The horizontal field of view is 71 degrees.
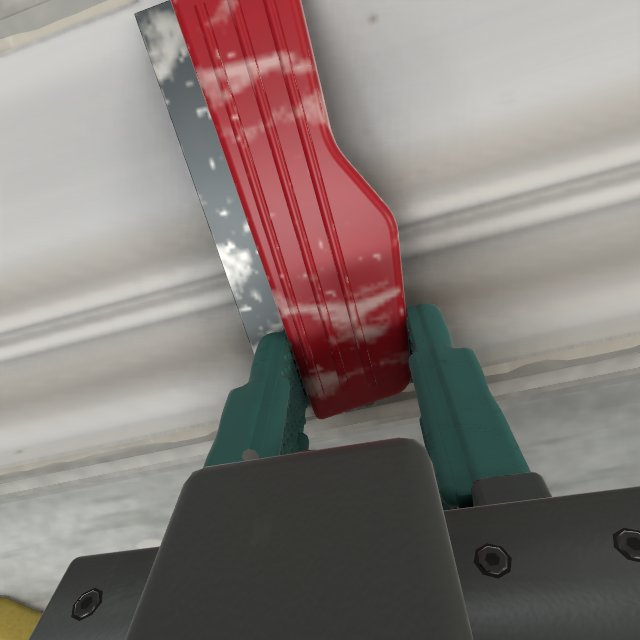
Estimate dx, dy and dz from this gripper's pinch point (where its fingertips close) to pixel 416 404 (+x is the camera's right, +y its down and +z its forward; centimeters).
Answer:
(2.5, 2.1, 1.3)

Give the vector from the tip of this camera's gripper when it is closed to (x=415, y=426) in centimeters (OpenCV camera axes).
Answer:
(3.4, 4.0, 5.8)

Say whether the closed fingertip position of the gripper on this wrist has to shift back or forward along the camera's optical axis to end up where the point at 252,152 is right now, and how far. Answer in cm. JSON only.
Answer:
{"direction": "back", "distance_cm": 2.8}

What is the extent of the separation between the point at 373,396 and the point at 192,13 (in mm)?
124

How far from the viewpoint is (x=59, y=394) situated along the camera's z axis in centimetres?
18.6

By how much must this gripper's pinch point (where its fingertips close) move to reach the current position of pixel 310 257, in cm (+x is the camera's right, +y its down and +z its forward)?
(-1.5, -3.0, -2.0)

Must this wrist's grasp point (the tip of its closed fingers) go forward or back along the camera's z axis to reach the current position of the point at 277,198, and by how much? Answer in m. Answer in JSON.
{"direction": "back", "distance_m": 0.024}

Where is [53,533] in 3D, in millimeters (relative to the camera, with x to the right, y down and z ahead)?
(-152, 122, 257)

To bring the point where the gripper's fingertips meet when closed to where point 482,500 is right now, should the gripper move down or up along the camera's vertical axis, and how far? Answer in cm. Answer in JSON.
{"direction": "down", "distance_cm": 2.0}

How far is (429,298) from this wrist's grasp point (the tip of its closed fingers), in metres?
0.034

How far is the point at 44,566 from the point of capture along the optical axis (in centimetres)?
26.6

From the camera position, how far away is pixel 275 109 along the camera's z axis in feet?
0.411

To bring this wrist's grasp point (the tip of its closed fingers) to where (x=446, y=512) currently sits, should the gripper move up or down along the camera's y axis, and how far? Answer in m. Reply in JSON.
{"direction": "down", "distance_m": 0.018}

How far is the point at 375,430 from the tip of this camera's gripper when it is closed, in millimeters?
75

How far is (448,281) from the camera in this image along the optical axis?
16.3cm

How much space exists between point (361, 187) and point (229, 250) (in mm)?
50

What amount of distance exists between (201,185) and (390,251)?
2.53 inches

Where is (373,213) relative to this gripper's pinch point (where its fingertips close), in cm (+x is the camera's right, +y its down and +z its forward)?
(0.4, -4.3, -2.5)

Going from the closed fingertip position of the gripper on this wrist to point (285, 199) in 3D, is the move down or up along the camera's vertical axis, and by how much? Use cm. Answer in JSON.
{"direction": "up", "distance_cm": 4.7}

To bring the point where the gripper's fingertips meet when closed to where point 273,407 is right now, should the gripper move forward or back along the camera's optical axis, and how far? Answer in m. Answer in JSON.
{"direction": "back", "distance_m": 0.039}
